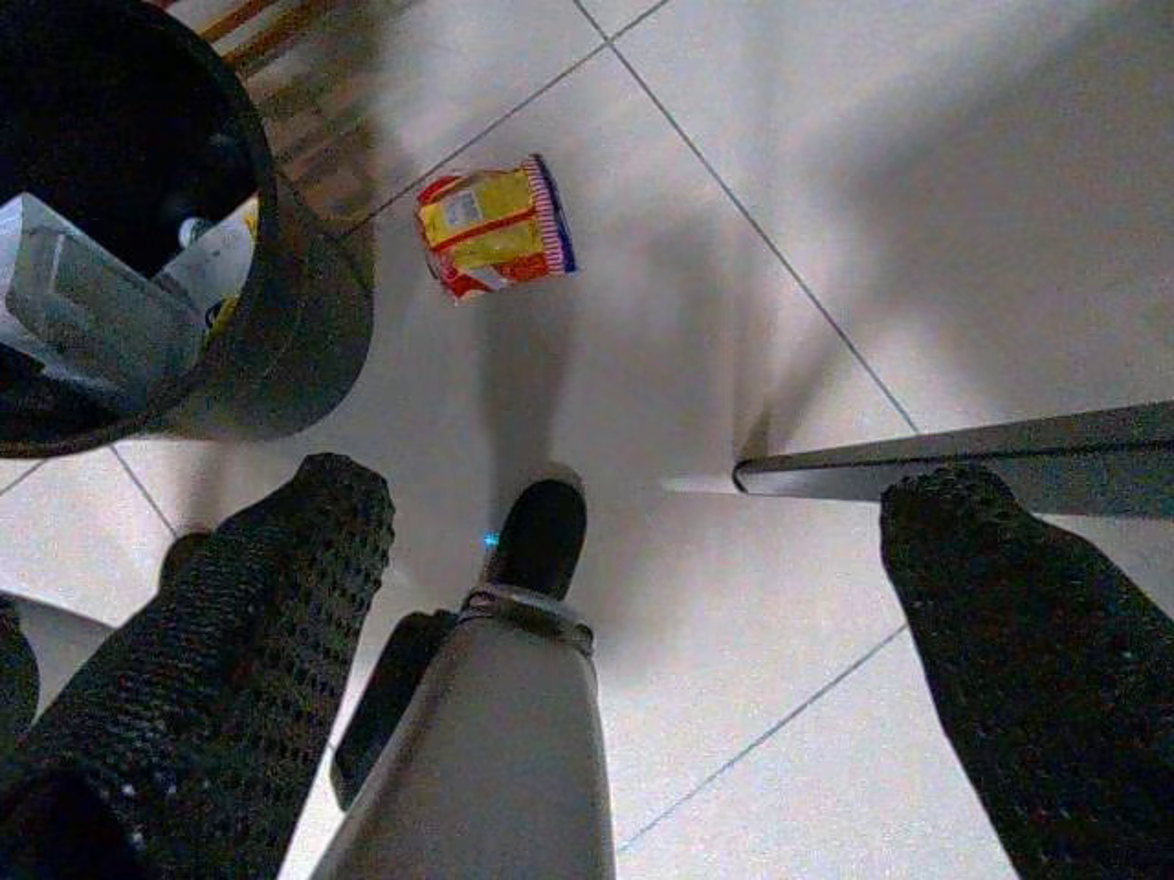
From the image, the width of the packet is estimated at 4.4 inches.
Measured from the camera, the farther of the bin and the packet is the packet.
